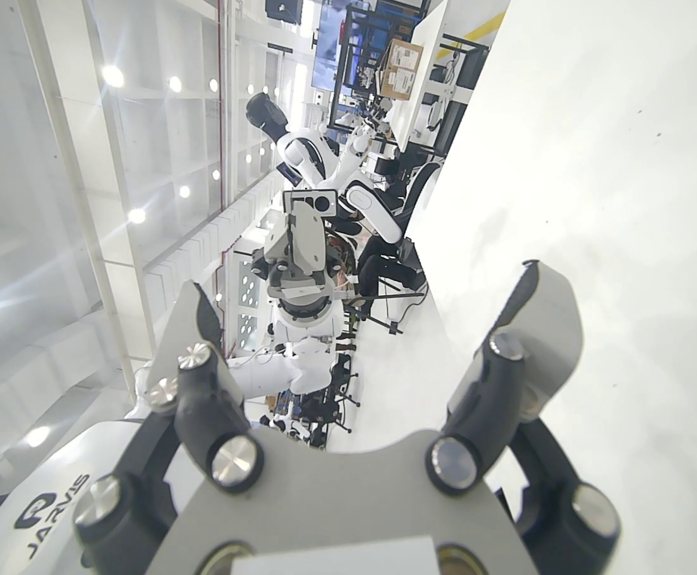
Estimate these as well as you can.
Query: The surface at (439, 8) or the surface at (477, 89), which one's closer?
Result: the surface at (477, 89)
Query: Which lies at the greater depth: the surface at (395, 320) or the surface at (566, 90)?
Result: the surface at (395, 320)
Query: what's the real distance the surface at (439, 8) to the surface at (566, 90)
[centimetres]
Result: 125.8 cm
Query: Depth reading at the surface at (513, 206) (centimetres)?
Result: 30.5 cm
